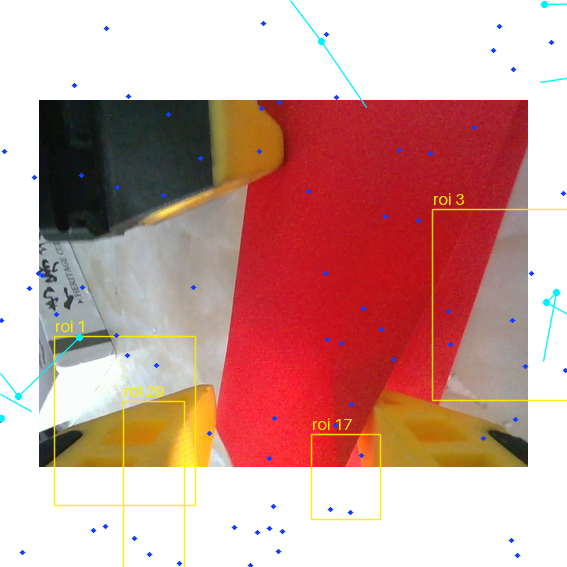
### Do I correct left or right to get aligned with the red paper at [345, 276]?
right

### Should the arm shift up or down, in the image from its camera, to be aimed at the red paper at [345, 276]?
up

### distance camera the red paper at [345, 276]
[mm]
about 113 millimetres

